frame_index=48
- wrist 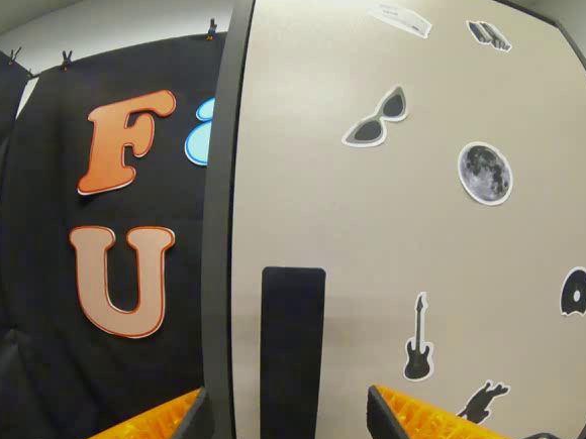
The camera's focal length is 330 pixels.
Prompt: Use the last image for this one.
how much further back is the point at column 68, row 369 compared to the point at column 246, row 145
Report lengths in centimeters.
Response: about 45.7 cm

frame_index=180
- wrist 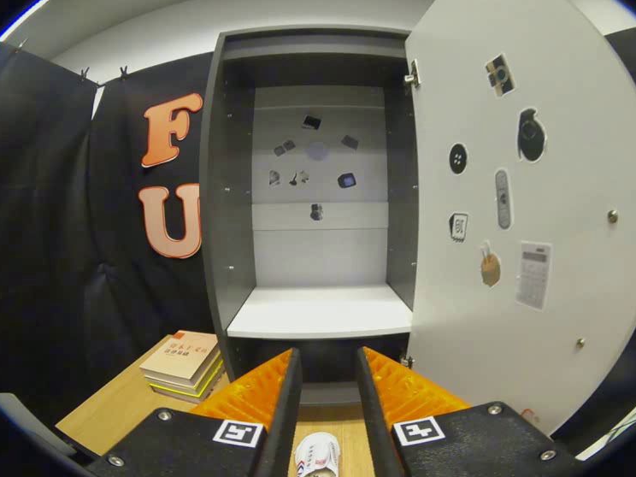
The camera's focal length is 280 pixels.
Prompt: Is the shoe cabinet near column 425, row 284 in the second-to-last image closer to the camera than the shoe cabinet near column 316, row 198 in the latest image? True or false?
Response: true

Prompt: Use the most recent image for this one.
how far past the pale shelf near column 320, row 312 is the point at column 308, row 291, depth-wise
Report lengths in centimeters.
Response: about 12.8 cm

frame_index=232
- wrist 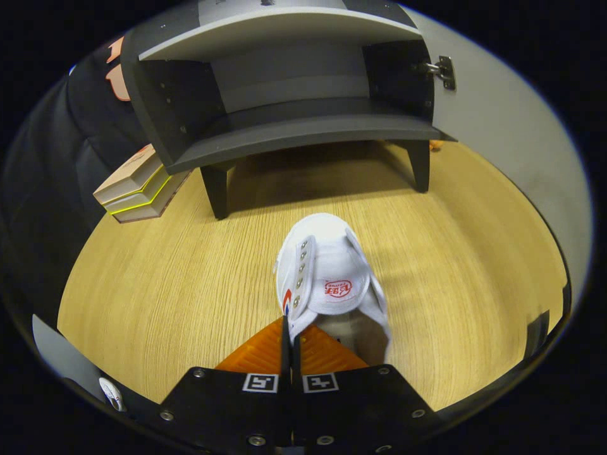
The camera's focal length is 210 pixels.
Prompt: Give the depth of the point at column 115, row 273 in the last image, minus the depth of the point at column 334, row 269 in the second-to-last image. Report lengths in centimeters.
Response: -49.0 cm

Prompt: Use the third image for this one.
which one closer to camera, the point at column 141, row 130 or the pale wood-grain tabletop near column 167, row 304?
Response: the pale wood-grain tabletop near column 167, row 304

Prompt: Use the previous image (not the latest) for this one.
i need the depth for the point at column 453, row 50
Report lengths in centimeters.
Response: about 23.7 cm

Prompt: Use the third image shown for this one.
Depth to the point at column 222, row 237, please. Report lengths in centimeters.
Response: about 25.0 cm

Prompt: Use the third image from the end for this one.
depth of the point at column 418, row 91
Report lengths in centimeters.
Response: about 19.2 cm

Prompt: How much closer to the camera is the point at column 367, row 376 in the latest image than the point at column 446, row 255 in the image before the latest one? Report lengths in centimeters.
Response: 27.4 cm

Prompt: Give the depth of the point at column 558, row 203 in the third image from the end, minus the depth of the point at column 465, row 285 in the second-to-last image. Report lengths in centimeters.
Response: -10.4 cm

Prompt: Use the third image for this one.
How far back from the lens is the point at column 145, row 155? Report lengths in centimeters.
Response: about 31.1 cm

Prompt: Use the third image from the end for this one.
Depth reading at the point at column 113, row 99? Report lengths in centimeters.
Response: about 80.0 cm

